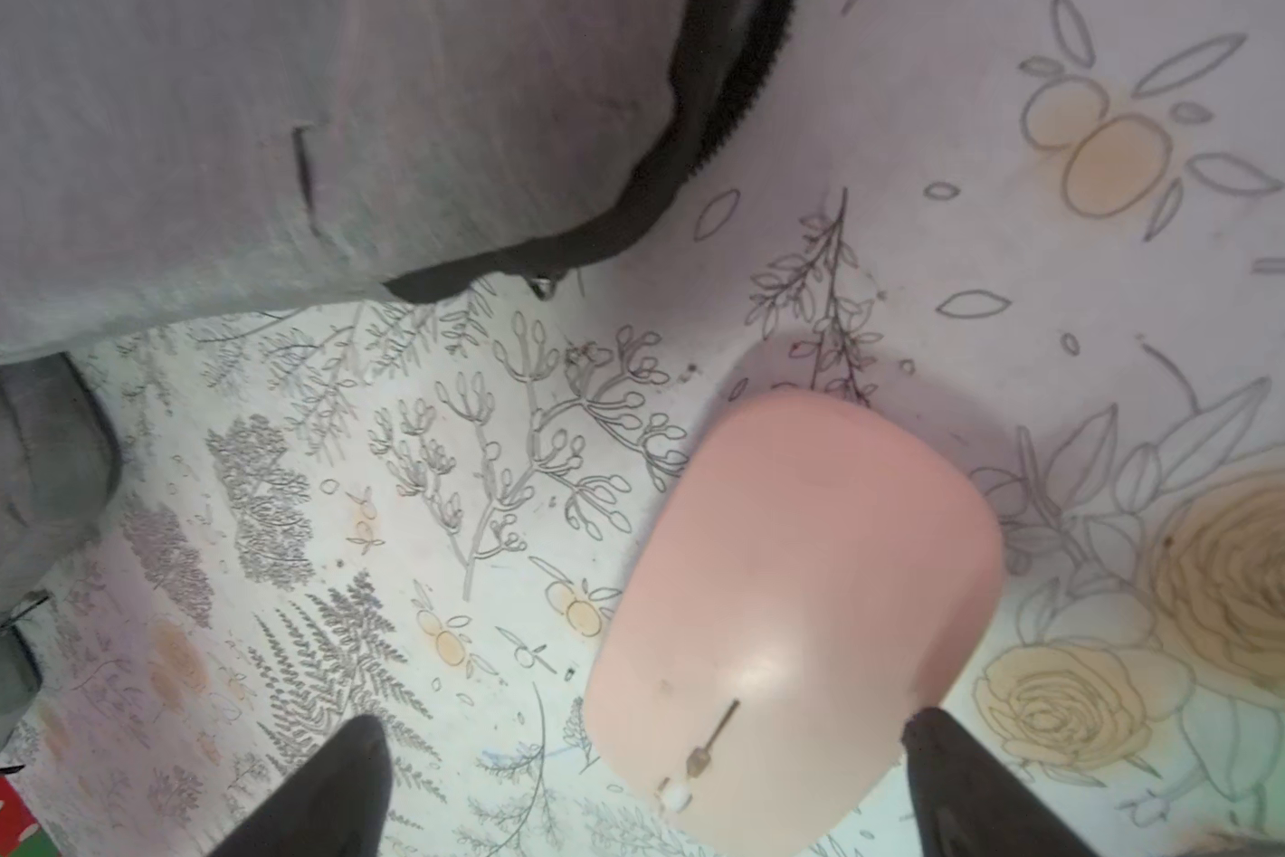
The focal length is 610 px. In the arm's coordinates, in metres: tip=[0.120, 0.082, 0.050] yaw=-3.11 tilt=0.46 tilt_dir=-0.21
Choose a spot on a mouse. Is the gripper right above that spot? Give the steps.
Mouse: at (794, 625)
Spot straight below the gripper: (707, 654)
Error right in the image: about 0.015 m
Error up in the image: about 0.010 m
Image right, in the arm's axes = (cos(yaw), sin(yaw)) = (cos(-3.11), sin(-3.11)) = (-1.000, -0.032)
Image up, in the arm's axes = (-sin(yaw), cos(yaw)) = (0.032, -1.000)
Move = error right * image right + error up * image up = 0.015 * (-1.000, -0.032) + 0.010 * (0.032, -1.000) = (-0.015, -0.010) m
Target = tip + move = (0.120, 0.082) + (-0.015, -0.010) = (0.105, 0.072) m
Length of the move = sqrt((-0.015)^2 + (-0.010)^2) = 0.018 m
Lined up (within 0.02 m)? 0.018 < 0.02, so yes
